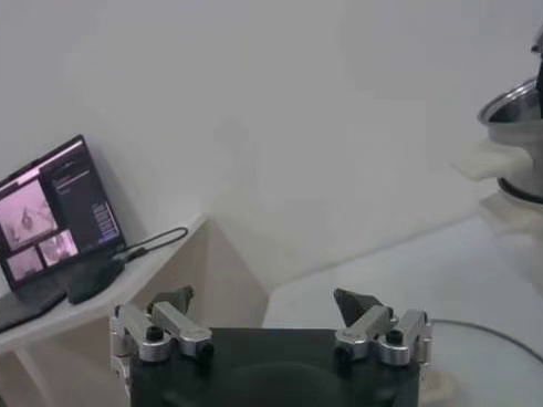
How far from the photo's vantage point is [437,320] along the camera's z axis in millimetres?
466

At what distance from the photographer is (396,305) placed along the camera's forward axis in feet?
1.74

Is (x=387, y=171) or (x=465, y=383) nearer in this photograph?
(x=465, y=383)

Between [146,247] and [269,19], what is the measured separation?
0.45 metres

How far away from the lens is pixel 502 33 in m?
0.59

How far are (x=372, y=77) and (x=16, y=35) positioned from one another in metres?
0.69

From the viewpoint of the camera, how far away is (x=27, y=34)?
2.263 ft

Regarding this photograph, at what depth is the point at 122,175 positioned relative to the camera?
2.431ft

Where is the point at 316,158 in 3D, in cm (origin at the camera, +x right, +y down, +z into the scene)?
(8.3, -8.2, 67.8)

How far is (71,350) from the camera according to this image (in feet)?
2.87

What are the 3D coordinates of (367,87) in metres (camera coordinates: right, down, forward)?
(0.164, -0.198, 0.634)

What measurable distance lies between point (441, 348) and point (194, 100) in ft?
1.83

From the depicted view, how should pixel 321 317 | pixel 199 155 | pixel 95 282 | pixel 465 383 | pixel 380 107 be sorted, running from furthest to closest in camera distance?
pixel 199 155
pixel 380 107
pixel 321 317
pixel 95 282
pixel 465 383

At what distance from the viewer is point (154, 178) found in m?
0.73

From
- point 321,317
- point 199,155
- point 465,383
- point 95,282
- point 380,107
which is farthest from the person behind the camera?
point 199,155

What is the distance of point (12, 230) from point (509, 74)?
1.02 metres

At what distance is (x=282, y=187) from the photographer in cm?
70.2

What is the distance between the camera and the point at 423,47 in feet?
1.99

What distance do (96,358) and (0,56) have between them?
2.341 feet

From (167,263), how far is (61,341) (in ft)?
1.23

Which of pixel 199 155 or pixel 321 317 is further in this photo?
pixel 199 155

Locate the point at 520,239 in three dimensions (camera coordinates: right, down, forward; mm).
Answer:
(358, 52, 541)
